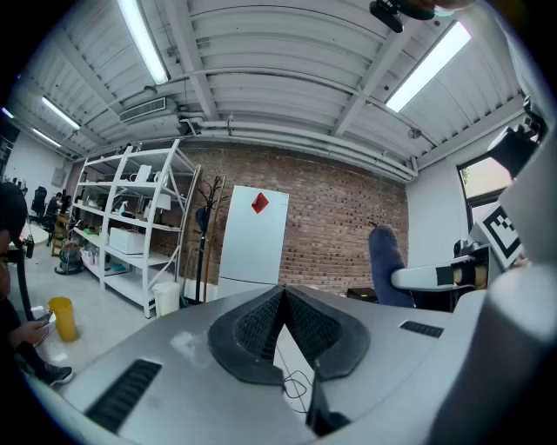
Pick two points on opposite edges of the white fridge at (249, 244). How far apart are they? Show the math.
True size ~ 51.9 cm
Edge pixels: (224, 241), (282, 249)
Apparent size = sqrt((282 - 224)**2 + (249 - 241)**2) = 59 px
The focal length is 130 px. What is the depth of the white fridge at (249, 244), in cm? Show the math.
Depth = focal length * true size / apparent size = 130 * 51.9 / 59 = 114.4 cm
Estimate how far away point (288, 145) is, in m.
1.792
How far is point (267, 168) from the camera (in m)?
1.878
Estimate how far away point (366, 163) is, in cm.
190.3
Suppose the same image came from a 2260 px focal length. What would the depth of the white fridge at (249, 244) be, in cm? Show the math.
Depth = focal length * true size / apparent size = 2260 * 51.9 / 59 = 1988.0 cm
